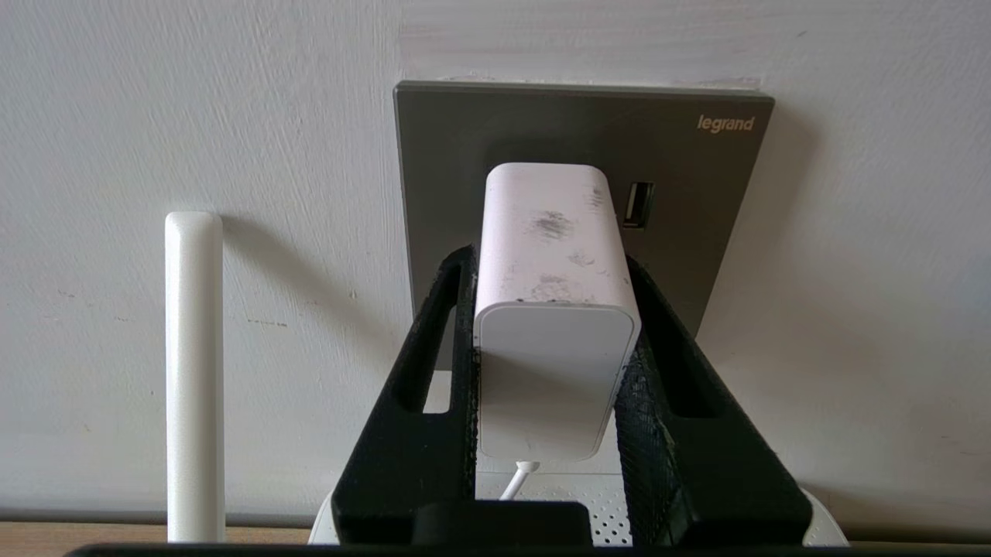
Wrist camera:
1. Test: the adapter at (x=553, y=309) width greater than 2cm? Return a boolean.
True
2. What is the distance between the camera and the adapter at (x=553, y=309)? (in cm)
About 9cm
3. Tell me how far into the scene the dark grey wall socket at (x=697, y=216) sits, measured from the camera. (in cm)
About 13cm
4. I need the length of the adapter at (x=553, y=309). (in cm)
About 7cm
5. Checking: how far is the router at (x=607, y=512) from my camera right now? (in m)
About 0.20m
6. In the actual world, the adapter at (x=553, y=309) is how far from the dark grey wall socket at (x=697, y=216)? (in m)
About 0.06m
